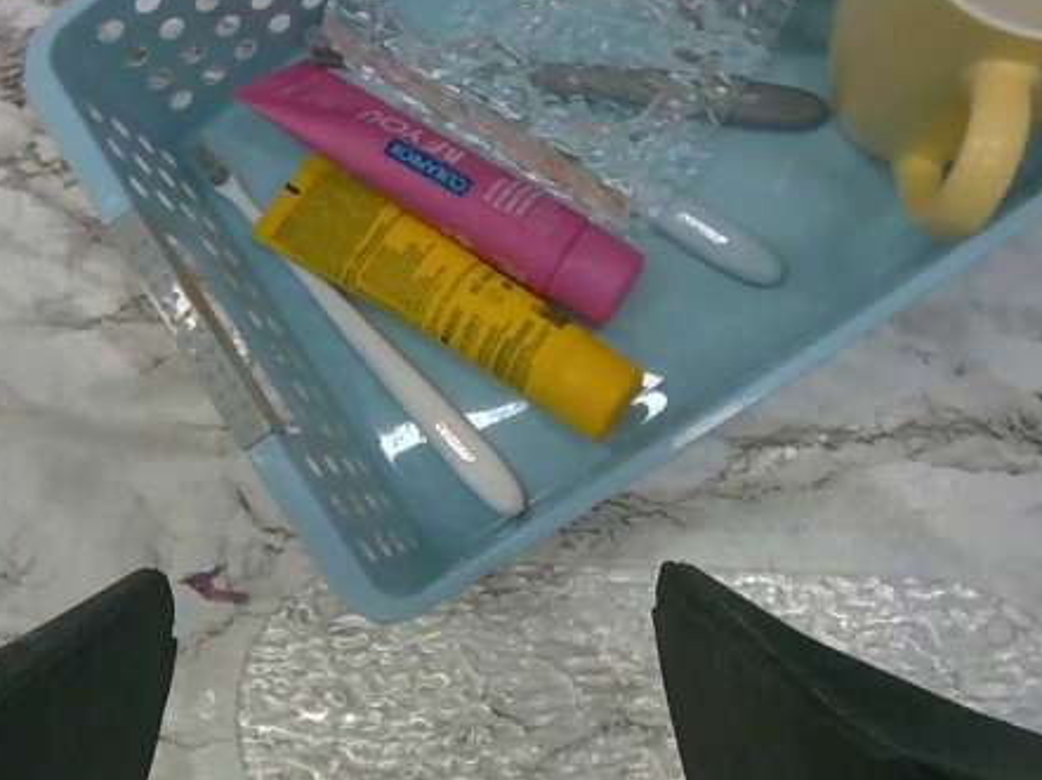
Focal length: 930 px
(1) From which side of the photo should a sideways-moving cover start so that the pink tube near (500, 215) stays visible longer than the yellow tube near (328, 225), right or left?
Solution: left
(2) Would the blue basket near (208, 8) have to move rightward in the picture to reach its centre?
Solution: yes
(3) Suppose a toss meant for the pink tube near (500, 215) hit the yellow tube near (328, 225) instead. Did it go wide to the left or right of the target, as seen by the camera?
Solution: left
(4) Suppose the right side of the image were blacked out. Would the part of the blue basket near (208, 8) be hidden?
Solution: no
